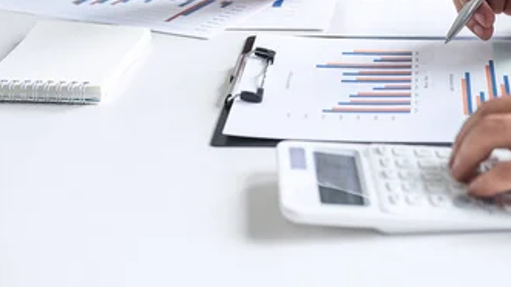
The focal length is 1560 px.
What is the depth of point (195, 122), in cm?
105.3
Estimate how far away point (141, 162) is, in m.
1.00
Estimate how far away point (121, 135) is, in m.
1.04
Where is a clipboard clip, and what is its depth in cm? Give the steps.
Location: (240, 73)
Endpoints: (229, 107), (264, 48)
Apparent size = sqrt((264 - 229)^2 + (107 - 48)^2) = 69 px
Physical size: about 5.0 cm
Depth = focal length * physical size / apparent size = 1560 * 5.0 / 69 = 113.0 cm
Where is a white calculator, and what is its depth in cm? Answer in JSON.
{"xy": [386, 192], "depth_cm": 93.1}
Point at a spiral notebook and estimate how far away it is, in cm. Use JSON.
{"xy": [65, 64], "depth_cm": 112.0}
